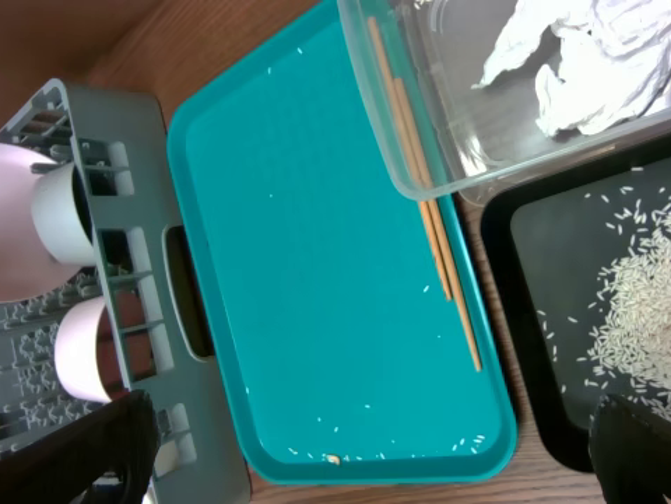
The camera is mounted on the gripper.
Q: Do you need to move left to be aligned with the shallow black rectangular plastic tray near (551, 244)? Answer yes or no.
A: No
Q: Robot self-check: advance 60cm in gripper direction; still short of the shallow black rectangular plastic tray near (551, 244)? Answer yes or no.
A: No
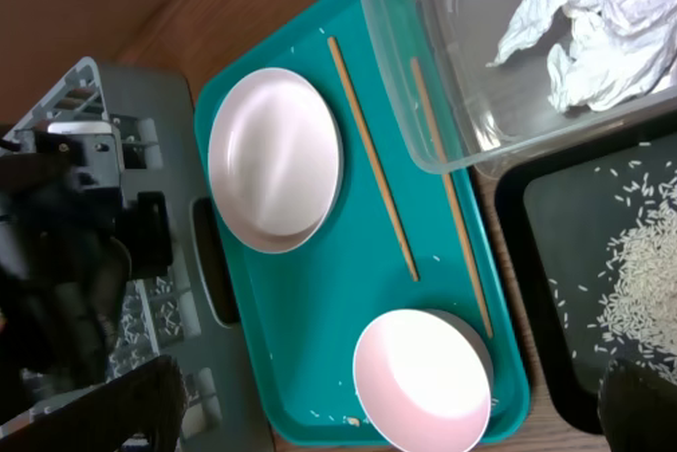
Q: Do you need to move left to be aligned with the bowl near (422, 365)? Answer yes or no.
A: No
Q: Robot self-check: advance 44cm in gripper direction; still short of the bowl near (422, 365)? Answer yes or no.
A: No
